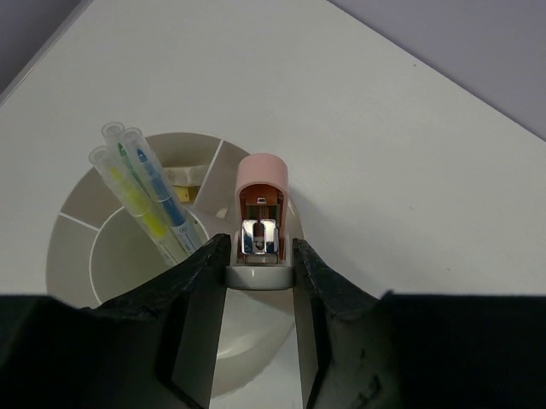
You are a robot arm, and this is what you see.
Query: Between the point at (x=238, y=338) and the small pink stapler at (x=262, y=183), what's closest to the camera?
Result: the small pink stapler at (x=262, y=183)
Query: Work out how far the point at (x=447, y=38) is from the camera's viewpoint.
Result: 24.9 centimeters
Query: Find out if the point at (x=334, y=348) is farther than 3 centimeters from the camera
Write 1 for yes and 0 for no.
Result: 1
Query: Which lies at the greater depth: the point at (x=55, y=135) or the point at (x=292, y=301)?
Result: the point at (x=55, y=135)
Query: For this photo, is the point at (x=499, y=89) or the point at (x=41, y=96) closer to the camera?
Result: the point at (x=499, y=89)
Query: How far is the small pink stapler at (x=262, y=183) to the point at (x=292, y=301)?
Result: 7.4 centimeters
